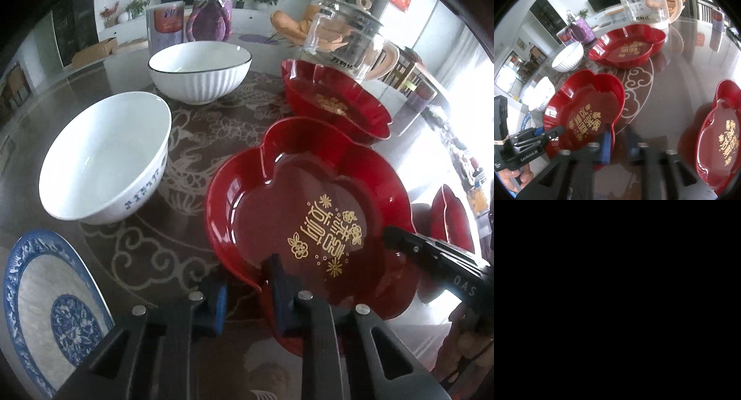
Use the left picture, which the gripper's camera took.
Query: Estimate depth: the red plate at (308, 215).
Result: 147 millimeters
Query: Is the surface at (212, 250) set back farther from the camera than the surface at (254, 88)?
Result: no
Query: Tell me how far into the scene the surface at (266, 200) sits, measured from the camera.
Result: 147 millimeters
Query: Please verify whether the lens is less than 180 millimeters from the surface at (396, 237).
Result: yes
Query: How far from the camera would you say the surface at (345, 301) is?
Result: 124 millimeters
